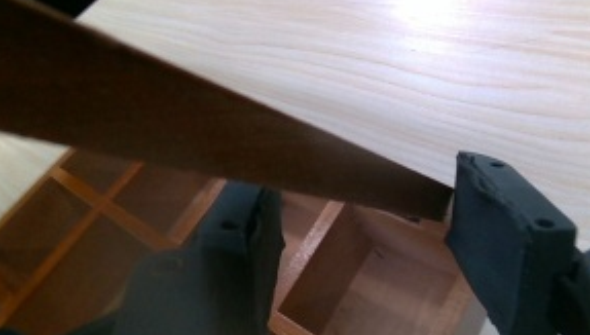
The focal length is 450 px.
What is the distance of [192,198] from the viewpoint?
0.288 m

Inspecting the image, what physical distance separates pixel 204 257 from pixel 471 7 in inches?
12.07

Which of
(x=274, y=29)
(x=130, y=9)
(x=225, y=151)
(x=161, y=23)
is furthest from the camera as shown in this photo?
(x=130, y=9)

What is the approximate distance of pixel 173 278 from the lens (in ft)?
0.220

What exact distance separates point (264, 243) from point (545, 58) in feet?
0.826

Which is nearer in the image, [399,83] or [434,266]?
[434,266]

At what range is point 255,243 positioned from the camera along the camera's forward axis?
0.078 metres

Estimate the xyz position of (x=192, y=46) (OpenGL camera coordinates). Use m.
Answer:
(-0.093, 0.111, -0.416)

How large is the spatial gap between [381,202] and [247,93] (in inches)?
10.60

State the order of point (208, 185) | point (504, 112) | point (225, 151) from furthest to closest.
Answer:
point (208, 185), point (504, 112), point (225, 151)

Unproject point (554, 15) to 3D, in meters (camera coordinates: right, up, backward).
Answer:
(0.170, 0.100, -0.278)

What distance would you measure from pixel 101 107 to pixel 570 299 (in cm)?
7.2

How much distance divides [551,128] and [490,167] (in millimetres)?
170

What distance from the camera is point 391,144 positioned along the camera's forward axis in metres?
0.267

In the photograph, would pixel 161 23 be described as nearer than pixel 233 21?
No

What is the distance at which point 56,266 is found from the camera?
24.1cm

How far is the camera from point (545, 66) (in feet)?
0.844

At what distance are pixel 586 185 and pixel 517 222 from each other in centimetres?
17.2

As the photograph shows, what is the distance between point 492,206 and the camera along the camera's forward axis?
0.083 m

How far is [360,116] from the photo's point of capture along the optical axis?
0.290 meters

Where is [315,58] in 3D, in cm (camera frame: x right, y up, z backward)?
(1.6, 8.4, -34.1)

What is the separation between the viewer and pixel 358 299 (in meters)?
0.219

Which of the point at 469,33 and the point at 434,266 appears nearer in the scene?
the point at 434,266
